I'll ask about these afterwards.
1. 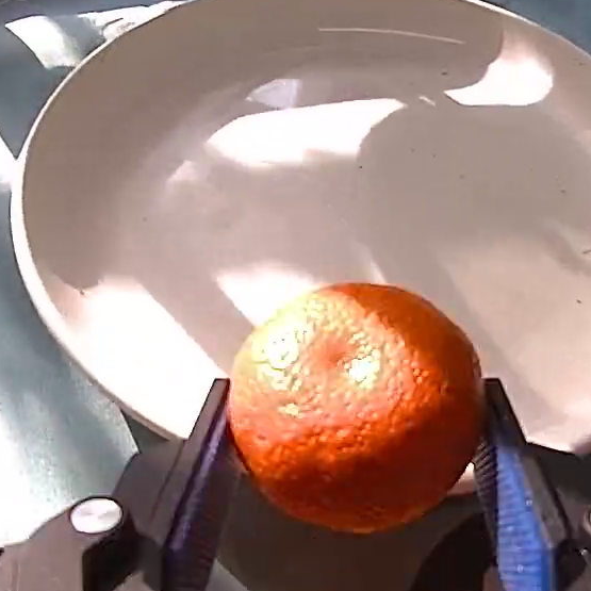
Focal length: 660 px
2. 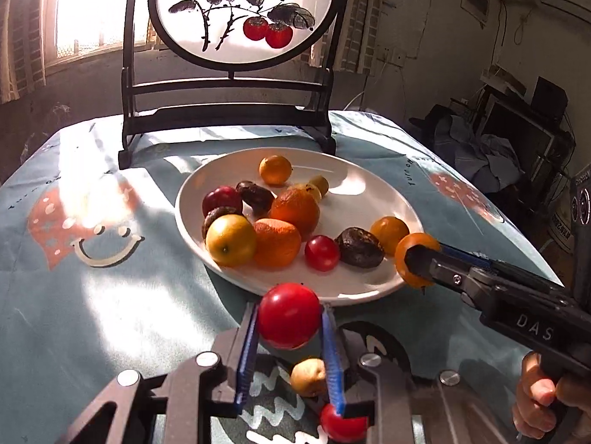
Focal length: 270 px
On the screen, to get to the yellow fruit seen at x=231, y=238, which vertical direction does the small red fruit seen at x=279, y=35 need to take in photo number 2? down
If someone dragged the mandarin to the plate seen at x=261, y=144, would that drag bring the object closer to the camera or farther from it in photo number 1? farther
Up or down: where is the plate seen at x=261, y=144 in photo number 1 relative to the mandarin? up
